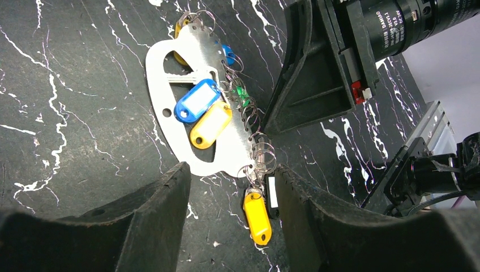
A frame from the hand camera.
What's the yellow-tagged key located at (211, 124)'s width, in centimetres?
It's about 2.2 centimetres across.
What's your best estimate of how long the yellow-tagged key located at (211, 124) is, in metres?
Somewhere around 0.051 metres.
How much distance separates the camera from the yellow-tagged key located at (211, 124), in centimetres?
Roughly 21.4 centimetres from the viewpoint.
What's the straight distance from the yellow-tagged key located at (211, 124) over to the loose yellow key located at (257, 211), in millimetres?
They're about 90 millimetres apart.
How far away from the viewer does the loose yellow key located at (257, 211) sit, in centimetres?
Somewhere near 22.6 centimetres.
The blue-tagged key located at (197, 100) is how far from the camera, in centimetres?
Approximately 21.0 centimetres.
